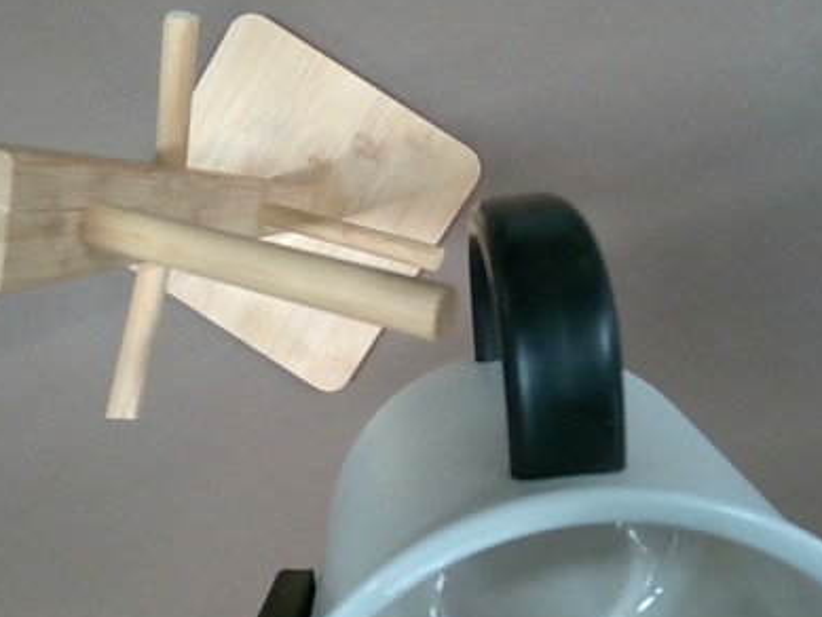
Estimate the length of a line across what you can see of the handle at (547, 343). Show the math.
True span ≈ 4.2 cm
Edge pixels: (530, 195), (563, 477)
Span in the image = √((563 − 530)² + (477 − 195)²) = 284 px
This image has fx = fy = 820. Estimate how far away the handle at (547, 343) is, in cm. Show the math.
Distance = focal length × true span ÷ span in the image = 820 × 4.2 ÷ 284 = 12.1 cm
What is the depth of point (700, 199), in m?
0.453
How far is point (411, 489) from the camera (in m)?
0.131
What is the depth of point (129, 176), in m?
0.174
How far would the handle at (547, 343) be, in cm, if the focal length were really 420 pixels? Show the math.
Distance = focal length × true span ÷ span in the image = 420 × 4.2 ÷ 284 = 6.2 cm
